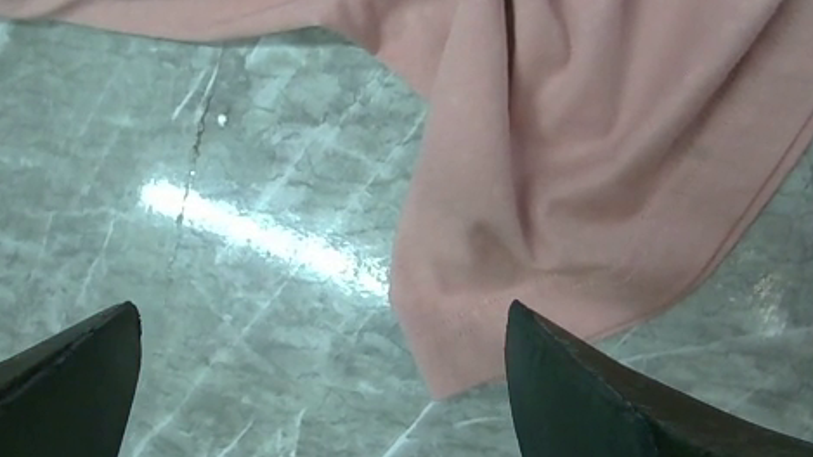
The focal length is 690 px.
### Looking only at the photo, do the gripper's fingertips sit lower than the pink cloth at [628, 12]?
Yes

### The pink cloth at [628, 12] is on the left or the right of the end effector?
Right

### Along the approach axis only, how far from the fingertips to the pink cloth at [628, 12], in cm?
12.2 cm

